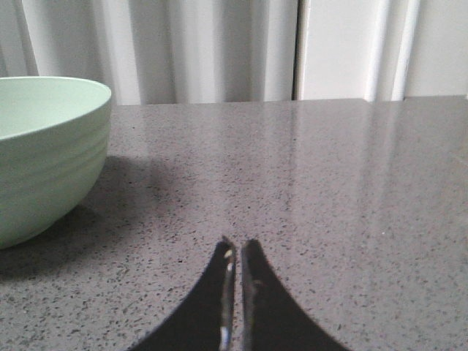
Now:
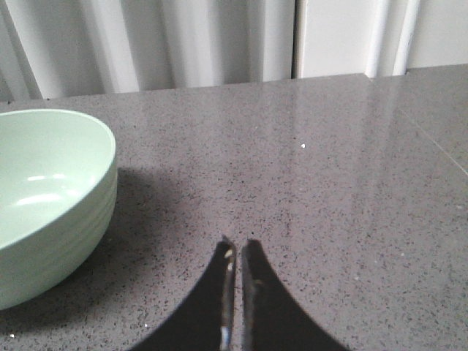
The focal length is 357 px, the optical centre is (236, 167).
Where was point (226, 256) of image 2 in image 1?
on the gripper
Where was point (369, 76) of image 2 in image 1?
[368, 100]
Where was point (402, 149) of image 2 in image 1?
[405, 150]
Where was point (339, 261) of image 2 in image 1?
[343, 232]
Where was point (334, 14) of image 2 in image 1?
[333, 38]
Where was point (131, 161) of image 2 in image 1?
[126, 151]
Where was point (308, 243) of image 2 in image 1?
[309, 217]
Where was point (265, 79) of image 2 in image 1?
[265, 99]
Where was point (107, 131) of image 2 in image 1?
[105, 87]
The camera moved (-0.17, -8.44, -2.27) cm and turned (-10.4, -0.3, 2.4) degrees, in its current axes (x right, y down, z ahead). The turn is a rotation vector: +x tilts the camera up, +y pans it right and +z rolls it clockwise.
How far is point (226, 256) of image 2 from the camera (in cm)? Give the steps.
Match in image 1: it moves with the camera, so can't triangulate
Depth ≈ 9.9 cm
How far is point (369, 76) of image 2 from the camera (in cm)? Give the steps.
Match in image 1: (368, 100)
Lens distortion: small
Corrected for the turn = (368, 100) rotated by (10.4, 0.3, -2.4) degrees = (373, 24)
Disparity in y = 24 - 76 = -52 px
Pixels from centre = 24 - 167 = -143 px
Depth = (focal length * move down - pixels from centre * move ahead) / disparity = (357 * (-8.44) - (-143) * (-2.27)) / (-52) = (-3013.08 - 324.61) / (-52) = -3337.69 / (-52) = 64.2 cm
